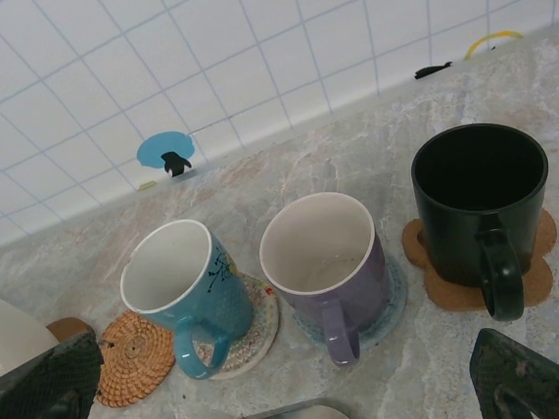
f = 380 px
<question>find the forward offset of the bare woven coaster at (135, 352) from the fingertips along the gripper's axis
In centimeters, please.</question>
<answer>21.1 cm or so.</answer>
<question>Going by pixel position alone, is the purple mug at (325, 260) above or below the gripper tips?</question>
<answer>In the picture, the purple mug at (325, 260) is above the gripper tips.</answer>
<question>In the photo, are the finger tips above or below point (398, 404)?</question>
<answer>In the photo, the finger tips are above point (398, 404).</answer>
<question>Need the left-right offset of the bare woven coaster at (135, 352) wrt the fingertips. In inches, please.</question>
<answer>For the bare woven coaster at (135, 352): 5.8 in left.</answer>
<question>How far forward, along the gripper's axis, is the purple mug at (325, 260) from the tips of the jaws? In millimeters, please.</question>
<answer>225 mm.</answer>
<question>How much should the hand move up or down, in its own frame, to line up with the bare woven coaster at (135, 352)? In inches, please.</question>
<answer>In the tool frame, the vertical correction needed to align with the bare woven coaster at (135, 352) is 8.8 in down.</answer>
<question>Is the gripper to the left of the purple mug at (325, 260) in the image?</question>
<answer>Yep.</answer>
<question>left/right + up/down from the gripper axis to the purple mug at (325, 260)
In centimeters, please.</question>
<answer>The sideways and vertical offset from the gripper's axis to the purple mug at (325, 260) is 3.8 cm right and 12.0 cm down.</answer>
